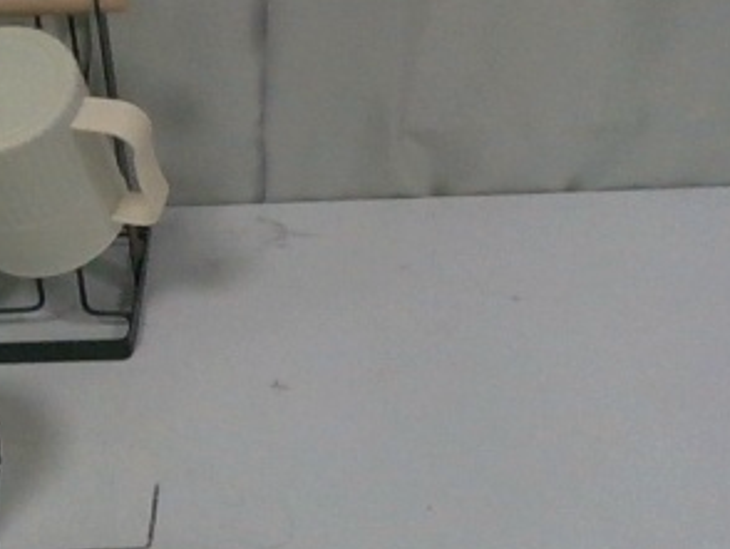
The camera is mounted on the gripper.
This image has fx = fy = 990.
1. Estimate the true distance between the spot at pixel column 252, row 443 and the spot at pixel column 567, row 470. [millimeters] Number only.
142
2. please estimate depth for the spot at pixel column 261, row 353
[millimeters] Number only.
512
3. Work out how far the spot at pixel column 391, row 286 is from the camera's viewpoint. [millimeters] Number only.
565
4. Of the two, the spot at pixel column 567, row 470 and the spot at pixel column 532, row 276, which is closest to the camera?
spot at pixel column 567, row 470
